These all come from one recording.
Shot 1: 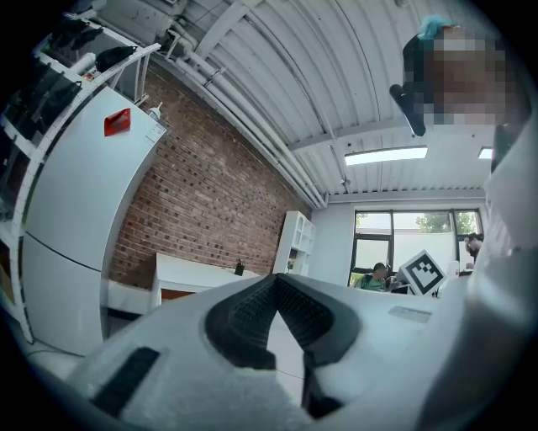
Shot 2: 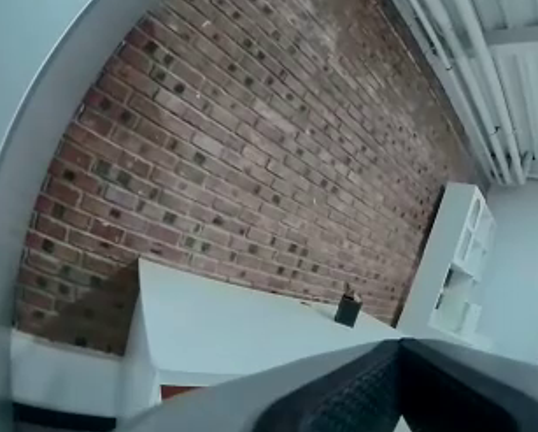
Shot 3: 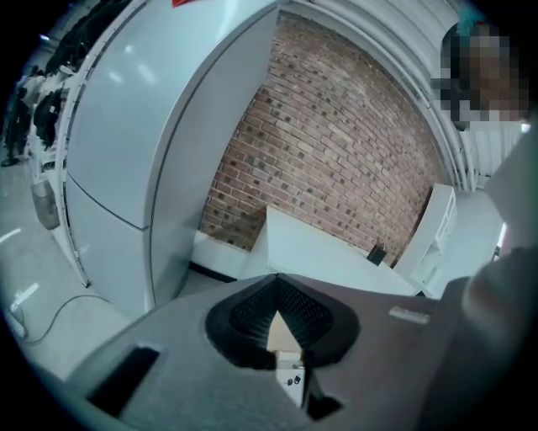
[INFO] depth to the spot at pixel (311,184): 0.85 m
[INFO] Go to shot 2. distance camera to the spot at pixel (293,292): 1.35 m
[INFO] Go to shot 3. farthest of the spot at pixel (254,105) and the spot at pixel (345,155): the spot at pixel (345,155)
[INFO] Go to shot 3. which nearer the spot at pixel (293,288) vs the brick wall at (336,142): the spot at pixel (293,288)
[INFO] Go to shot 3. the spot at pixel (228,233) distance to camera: 0.90 m
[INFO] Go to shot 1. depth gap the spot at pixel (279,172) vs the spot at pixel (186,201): 1.21 m
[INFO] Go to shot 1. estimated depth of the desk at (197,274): 0.89 m
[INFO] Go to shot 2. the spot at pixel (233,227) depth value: 1.16 m
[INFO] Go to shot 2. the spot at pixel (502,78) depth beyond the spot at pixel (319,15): 0.35 m
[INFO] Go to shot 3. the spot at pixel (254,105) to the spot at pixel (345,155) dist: 0.71 m
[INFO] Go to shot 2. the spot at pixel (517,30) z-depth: 1.00 m
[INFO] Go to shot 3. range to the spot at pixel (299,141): 0.76 m
